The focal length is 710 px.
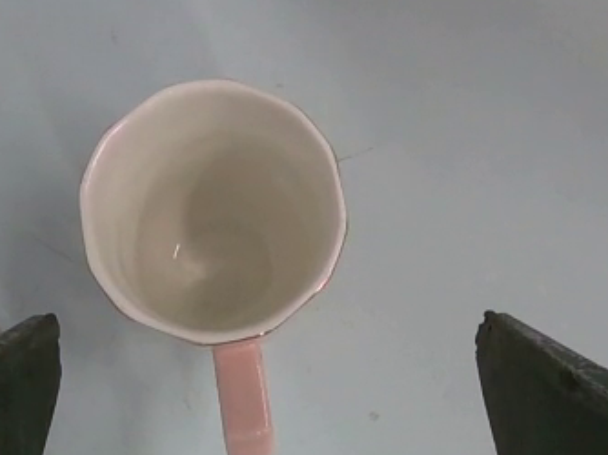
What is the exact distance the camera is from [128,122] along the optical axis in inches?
8.67

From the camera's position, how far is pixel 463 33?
1.210 ft

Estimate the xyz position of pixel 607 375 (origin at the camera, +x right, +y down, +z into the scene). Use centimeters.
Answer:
(4.6, 2.2, 10.8)

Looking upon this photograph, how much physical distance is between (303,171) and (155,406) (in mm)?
135

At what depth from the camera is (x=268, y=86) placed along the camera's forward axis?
0.35 meters

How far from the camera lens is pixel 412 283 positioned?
0.33 metres

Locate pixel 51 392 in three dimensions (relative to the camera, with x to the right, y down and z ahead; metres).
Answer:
(-0.051, 0.034, 0.142)

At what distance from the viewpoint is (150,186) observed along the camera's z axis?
0.867 feet

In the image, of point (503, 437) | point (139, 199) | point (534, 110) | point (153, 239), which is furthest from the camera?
point (534, 110)

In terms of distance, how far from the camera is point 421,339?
12.85 inches

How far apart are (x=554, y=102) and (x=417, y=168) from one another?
0.08 meters

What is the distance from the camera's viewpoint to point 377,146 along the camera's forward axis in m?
0.35

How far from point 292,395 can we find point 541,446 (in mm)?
209

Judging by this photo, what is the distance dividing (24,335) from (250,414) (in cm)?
10.2

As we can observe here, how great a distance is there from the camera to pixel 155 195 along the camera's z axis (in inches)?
10.74

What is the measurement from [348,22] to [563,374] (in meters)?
0.29

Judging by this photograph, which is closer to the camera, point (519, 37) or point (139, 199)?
point (139, 199)

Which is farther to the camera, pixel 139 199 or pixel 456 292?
pixel 456 292

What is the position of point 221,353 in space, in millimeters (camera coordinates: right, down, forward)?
(-26, 39, 218)

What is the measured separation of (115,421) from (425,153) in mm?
191

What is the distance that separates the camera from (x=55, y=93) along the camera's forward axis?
341 millimetres

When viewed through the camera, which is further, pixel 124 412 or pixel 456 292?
pixel 456 292

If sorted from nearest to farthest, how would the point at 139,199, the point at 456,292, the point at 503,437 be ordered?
1. the point at 503,437
2. the point at 139,199
3. the point at 456,292
